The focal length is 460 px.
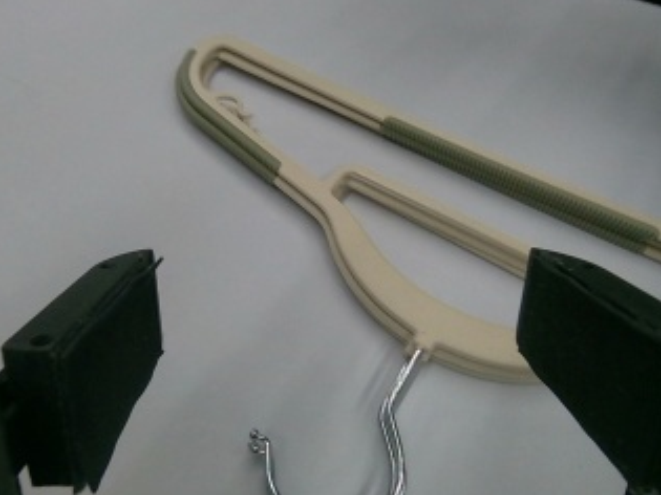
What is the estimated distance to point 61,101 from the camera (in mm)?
262

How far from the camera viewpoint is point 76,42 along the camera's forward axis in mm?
300

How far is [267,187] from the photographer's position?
241mm

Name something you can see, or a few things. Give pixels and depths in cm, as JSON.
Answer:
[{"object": "hook", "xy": [393, 431], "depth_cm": 17.4}]

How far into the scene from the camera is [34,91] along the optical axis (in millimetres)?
265

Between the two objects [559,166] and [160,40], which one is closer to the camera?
[559,166]

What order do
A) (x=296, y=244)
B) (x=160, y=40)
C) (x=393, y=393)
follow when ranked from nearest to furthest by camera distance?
(x=393, y=393)
(x=296, y=244)
(x=160, y=40)

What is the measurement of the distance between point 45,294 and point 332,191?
144mm

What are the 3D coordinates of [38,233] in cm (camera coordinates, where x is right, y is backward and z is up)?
(-13.9, -20.4, 0.6)

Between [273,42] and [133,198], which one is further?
[273,42]

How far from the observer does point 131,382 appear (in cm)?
8.0

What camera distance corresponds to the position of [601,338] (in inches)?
3.14

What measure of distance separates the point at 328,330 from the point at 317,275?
0.028 m

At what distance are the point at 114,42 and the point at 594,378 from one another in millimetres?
340

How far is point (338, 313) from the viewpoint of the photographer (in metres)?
0.201

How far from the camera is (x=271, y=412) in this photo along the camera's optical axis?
172mm

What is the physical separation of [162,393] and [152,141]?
146mm

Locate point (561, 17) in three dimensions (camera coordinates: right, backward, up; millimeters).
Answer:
(193, -398, 193)
